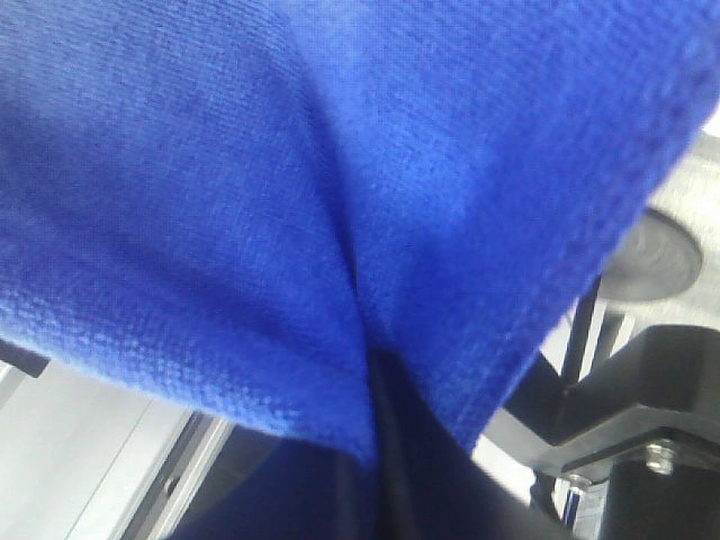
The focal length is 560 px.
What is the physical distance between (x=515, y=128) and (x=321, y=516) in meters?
0.066

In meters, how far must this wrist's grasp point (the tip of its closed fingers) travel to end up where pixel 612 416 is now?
0.103

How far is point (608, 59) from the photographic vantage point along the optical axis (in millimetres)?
83

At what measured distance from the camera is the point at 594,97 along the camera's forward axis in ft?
0.277

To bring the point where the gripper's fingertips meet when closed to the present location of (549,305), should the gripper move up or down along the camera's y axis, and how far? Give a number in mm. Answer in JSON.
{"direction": "up", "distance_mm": 22}

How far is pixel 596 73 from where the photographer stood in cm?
8.4

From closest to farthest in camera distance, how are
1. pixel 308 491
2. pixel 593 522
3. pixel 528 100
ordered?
pixel 308 491 → pixel 528 100 → pixel 593 522

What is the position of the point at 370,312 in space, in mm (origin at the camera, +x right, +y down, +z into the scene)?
(2, 12, 114)

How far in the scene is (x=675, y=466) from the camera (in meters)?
0.174

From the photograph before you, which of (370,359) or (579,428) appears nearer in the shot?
(370,359)

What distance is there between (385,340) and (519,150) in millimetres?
44

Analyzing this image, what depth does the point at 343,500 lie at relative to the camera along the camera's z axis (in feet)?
0.224

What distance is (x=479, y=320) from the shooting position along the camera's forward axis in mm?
99

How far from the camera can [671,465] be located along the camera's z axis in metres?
0.174

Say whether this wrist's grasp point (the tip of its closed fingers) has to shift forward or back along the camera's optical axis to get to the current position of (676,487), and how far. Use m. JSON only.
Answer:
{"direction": "forward", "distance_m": 0.050}

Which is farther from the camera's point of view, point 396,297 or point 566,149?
point 396,297

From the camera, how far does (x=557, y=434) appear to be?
0.217 m

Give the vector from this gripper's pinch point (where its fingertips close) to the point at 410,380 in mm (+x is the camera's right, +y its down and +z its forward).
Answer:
(9, -7, -17)

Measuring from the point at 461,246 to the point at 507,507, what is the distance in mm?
48

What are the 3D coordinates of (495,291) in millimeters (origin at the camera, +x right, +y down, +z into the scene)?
(23, 7, 97)

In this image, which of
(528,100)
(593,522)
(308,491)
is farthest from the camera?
(593,522)

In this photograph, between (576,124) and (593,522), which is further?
(593,522)

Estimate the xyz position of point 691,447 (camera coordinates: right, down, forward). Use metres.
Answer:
(0.101, 0.060, 0.174)

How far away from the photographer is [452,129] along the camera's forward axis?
0.100m

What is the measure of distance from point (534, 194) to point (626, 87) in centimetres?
2.0

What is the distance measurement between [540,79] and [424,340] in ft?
0.162
